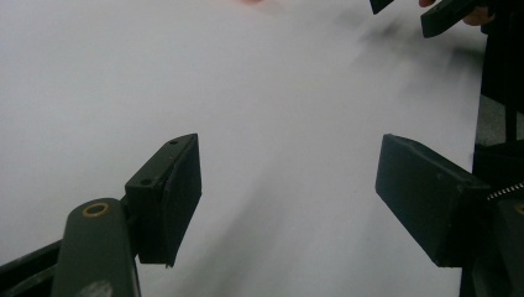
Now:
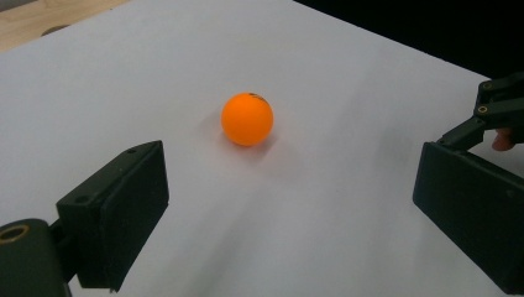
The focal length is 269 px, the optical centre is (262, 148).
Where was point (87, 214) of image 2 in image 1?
on the gripper
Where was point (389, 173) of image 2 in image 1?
[347, 25]
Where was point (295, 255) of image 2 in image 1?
[272, 43]
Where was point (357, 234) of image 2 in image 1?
[316, 43]
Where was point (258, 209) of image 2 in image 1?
[251, 24]
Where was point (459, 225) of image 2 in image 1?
on the gripper
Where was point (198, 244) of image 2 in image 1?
[211, 30]
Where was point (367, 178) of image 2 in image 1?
[330, 24]
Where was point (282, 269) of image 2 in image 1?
[262, 46]
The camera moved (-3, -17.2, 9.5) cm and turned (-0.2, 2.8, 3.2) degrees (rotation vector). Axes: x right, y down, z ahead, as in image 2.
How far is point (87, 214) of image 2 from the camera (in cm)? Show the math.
Same point in image 1: it moves with the camera, so can't triangulate
Estimated depth ~ 6.0 cm
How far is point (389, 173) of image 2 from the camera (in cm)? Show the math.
Same point in image 1: (347, 25)
Lens distortion: small
Without the rotation = (347, 25) rotated by (0.2, -2.8, -3.2) degrees = (326, 21)
Disparity in y = 21 - 173 = -152 px
Pixels from centre = 21 - 148 = -127 px
Depth = (focal length * move down - pixels from centre * move ahead) / disparity = (269 * (-17.2) - (-127) * 9.5) / (-152) = (-4626.8 - (-1206.5)) / (-152) = -3420.3 / (-152) = 22.5 cm
